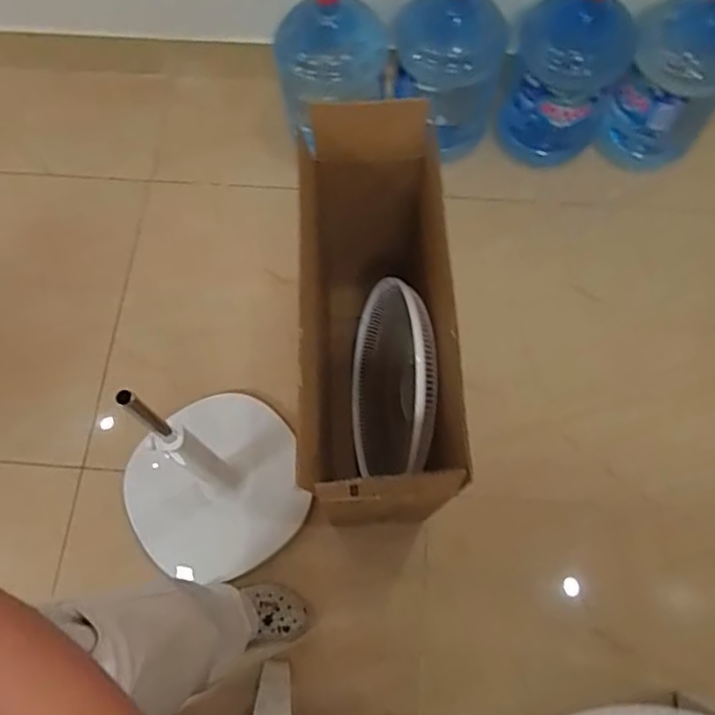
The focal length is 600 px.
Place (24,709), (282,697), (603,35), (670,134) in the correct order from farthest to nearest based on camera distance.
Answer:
(670,134) → (603,35) → (282,697) → (24,709)

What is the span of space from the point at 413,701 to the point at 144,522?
678 mm

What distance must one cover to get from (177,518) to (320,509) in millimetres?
317

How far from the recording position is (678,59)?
1.30 metres

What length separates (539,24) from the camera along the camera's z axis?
1.36 meters

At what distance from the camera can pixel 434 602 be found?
4.068 ft

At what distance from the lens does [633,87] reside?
1.37 meters

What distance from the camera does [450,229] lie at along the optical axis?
1590 mm

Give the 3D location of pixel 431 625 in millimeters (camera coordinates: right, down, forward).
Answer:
(152, 548, 1219)

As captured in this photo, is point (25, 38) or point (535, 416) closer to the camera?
point (535, 416)

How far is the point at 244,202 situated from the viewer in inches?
66.15

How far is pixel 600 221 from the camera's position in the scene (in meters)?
1.54

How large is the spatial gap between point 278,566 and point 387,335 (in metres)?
0.56

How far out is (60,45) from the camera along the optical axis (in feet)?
5.53

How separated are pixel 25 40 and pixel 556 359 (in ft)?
5.62

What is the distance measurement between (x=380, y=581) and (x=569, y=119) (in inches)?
44.73

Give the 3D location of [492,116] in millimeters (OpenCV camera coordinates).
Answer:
(343, -611, 1509)

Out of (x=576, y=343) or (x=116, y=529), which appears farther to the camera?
(x=576, y=343)

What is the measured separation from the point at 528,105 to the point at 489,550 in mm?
1052

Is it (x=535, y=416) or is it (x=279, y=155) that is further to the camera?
(x=279, y=155)

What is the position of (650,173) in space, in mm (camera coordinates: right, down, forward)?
(753, -474, 1529)

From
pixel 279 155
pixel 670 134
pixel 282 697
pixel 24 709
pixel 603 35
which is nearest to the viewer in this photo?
pixel 24 709

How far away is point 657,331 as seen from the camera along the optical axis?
1.44 meters
